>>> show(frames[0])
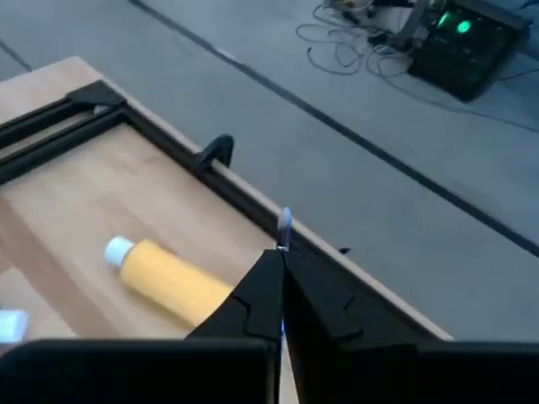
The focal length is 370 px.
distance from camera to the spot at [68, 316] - 0.34 m
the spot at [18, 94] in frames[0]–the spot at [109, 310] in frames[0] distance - 0.37 m
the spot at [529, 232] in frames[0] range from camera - 1.90 m
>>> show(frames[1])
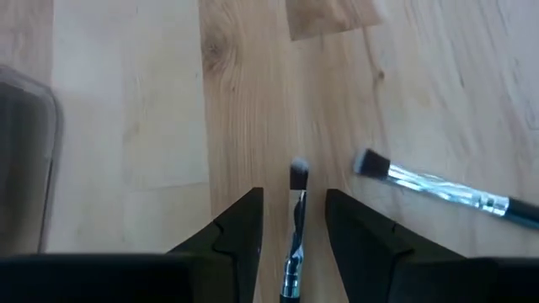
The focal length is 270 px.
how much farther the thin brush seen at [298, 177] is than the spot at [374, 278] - 0.04 m
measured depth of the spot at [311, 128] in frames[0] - 2.01 m
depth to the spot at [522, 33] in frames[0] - 2.23 m
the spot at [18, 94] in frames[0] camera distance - 0.50 m
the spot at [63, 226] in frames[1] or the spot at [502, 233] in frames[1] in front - The spot at [502, 233] in frames[1]
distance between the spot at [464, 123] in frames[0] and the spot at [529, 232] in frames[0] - 0.83 m
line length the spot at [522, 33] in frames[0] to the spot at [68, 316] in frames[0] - 2.76 m
